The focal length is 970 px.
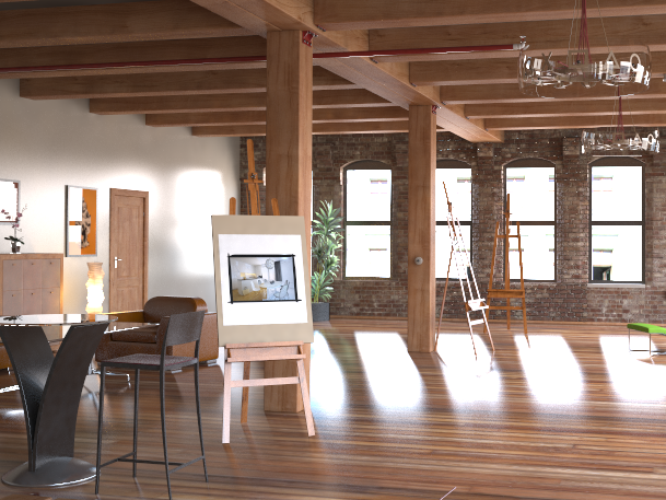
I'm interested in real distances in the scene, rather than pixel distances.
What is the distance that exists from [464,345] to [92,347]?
7656 mm

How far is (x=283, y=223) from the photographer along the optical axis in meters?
7.22

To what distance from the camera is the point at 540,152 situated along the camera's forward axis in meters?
16.2

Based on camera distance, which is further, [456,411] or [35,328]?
[456,411]

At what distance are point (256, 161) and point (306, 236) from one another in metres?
10.2

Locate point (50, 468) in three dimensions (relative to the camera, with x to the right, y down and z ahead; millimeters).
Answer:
(-1594, 1241, 5712)

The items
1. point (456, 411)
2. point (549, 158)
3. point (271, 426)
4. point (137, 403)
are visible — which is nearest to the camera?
point (137, 403)

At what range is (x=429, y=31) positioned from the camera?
8968 mm

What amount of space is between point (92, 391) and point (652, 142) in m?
5.92

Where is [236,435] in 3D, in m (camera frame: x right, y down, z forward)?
(-0.67, 1.31, 6.97)

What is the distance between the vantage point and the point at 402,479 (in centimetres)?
563

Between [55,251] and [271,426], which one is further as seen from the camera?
[55,251]

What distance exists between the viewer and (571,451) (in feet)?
20.7

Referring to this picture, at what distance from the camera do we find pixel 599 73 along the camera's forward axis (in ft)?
17.7

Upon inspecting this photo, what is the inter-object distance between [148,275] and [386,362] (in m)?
5.40

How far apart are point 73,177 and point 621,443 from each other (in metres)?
8.97

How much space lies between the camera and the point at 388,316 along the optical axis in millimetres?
17228

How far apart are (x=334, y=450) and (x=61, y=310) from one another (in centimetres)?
686

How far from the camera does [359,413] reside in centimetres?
783

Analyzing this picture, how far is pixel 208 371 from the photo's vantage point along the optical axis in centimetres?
1040

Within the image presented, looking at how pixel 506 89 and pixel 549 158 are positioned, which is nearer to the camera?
pixel 506 89

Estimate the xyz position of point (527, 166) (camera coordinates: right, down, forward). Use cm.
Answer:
(337, -144, 1654)

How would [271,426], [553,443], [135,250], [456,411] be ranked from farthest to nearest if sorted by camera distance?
[135,250] → [456,411] → [271,426] → [553,443]
